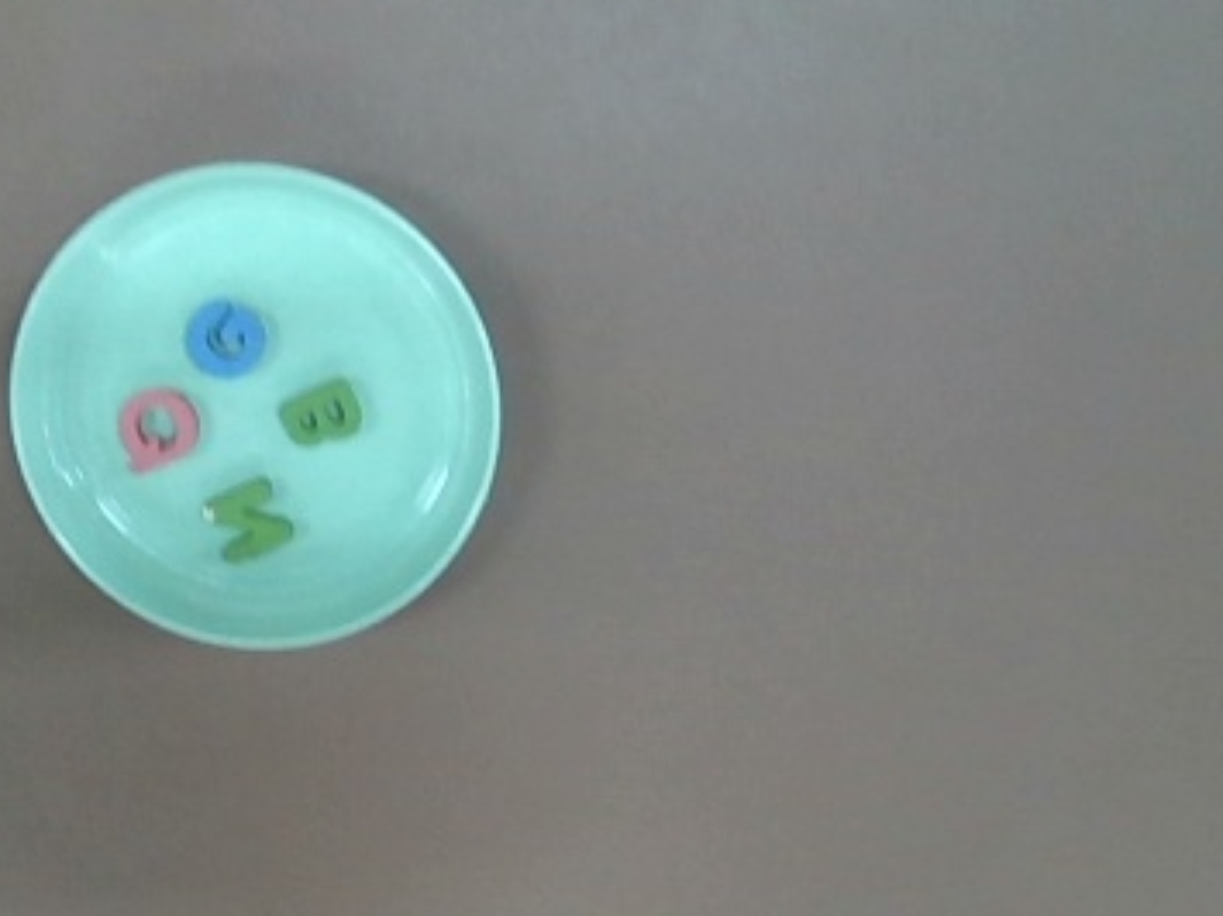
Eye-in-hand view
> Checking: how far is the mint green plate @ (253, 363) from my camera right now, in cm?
55.4 cm
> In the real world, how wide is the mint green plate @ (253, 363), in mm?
197 mm
